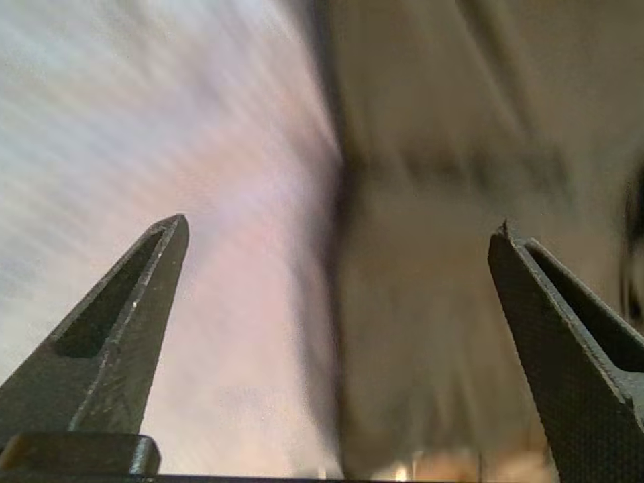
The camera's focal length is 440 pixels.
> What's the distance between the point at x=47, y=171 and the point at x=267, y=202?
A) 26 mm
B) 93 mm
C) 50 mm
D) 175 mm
B
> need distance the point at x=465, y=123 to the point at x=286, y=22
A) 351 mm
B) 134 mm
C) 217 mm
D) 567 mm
B
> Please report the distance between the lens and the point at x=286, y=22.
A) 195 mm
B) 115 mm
A
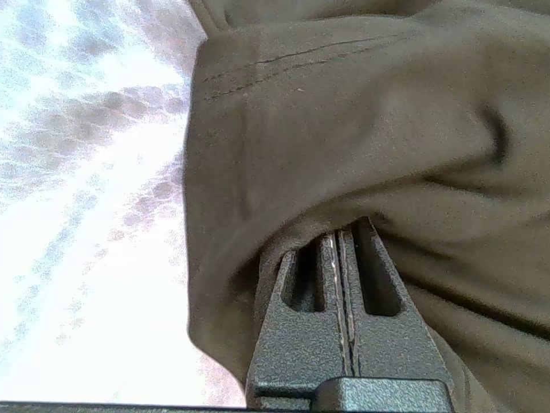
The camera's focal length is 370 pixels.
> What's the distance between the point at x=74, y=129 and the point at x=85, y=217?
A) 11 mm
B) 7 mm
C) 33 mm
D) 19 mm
C
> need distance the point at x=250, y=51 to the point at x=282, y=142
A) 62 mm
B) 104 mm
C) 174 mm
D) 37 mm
D
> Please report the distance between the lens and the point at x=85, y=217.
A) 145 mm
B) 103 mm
A
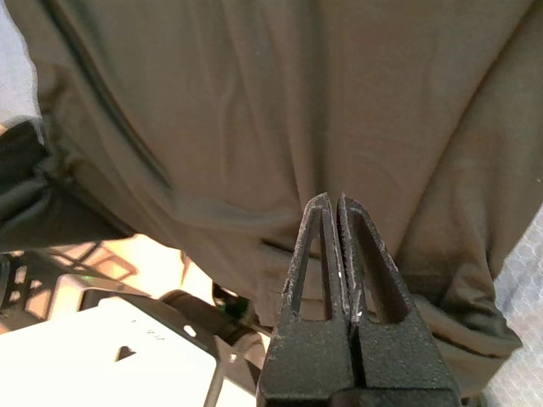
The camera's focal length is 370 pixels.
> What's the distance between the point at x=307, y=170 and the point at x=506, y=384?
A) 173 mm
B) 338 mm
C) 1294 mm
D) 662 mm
A
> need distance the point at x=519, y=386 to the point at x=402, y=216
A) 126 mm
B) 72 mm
A
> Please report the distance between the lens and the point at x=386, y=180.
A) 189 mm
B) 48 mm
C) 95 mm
A
